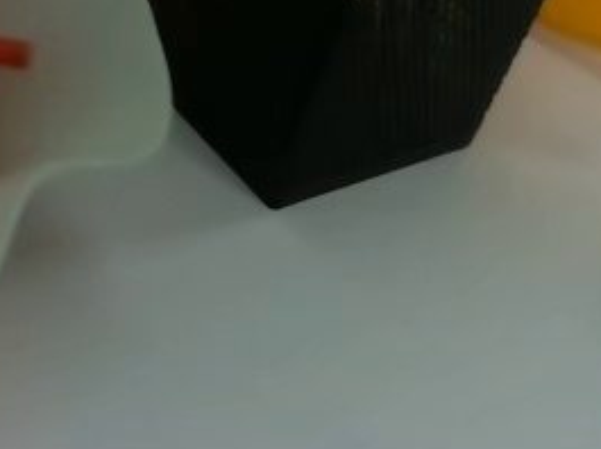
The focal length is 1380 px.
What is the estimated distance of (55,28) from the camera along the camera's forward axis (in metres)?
0.264

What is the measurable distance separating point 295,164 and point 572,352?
77 mm

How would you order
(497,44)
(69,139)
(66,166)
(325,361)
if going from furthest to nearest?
(497,44), (325,361), (69,139), (66,166)

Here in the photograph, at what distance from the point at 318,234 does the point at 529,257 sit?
2.18 inches

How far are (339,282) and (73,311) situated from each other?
6.3cm

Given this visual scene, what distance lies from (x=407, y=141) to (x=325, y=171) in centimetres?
2.7

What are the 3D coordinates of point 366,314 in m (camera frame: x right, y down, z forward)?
(0.015, 0.020, 0.306)

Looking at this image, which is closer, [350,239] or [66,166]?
[66,166]

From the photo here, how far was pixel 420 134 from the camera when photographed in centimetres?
34.1

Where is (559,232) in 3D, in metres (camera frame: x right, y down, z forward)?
(0.065, 0.002, 0.350)

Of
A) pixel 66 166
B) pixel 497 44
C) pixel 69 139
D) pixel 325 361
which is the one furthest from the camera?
pixel 497 44

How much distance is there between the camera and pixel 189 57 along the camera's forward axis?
328 mm

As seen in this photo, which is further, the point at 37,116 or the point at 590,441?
the point at 590,441

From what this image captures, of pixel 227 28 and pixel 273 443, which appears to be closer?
pixel 273 443

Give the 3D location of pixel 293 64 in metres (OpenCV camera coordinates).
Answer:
(-0.002, -0.035, 0.302)

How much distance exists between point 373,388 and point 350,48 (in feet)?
0.238

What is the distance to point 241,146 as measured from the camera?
12.72 inches

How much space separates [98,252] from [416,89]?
8.5 cm

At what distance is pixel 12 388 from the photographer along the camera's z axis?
0.851 feet

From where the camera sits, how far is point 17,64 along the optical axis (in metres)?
0.251

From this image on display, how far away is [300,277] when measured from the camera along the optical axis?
1.009 ft

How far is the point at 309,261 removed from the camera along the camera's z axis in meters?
0.313

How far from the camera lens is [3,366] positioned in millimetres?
263
